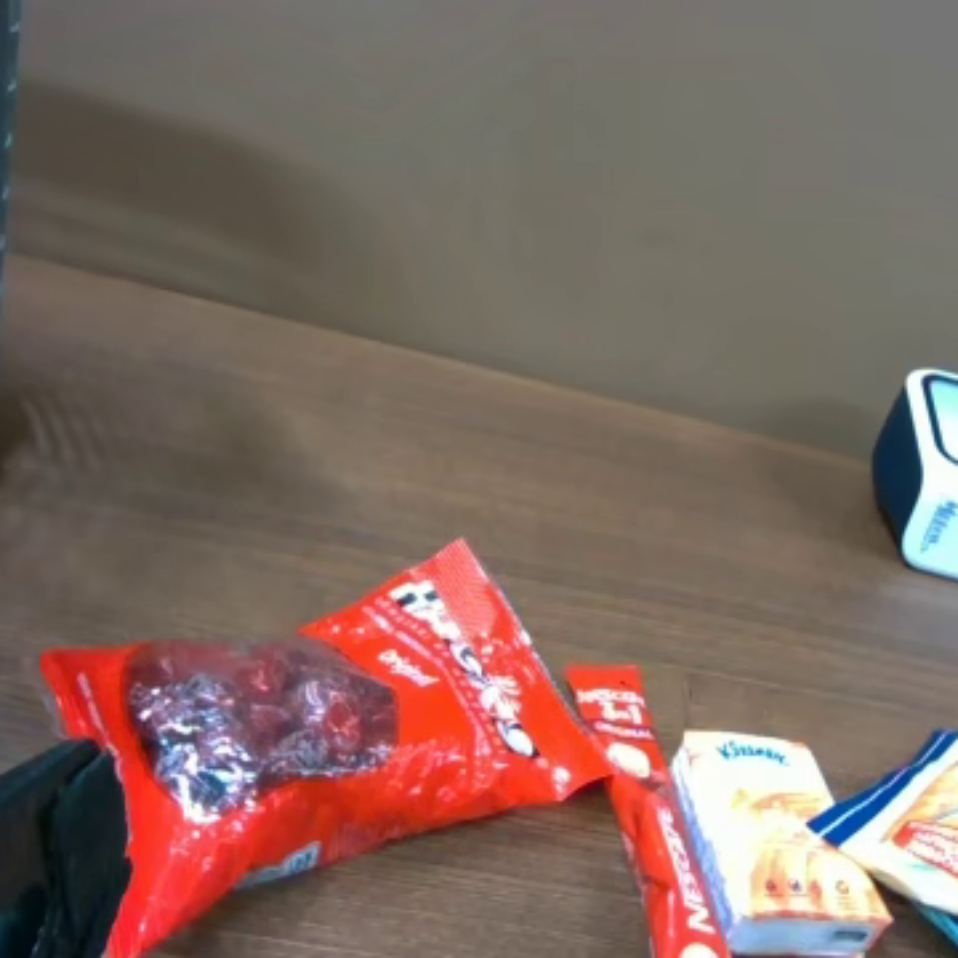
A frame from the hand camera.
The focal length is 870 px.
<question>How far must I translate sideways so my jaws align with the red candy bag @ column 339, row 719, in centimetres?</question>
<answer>6.6 cm to the left</answer>
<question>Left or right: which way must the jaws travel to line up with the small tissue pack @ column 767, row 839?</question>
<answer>Right</answer>
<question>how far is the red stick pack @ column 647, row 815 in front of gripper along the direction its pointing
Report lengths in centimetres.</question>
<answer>~14.2 cm</answer>
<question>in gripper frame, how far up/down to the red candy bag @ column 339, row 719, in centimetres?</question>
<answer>11.3 cm down</answer>
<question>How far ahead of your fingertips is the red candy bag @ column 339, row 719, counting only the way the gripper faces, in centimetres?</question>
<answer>~13.7 cm</answer>
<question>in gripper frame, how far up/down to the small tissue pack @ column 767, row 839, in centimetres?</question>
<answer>15.9 cm down</answer>
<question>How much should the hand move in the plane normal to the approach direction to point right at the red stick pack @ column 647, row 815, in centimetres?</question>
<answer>3.3 cm to the right and 15.9 cm down</answer>
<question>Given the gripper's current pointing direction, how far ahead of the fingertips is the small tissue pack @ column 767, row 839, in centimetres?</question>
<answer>~13.2 cm</answer>
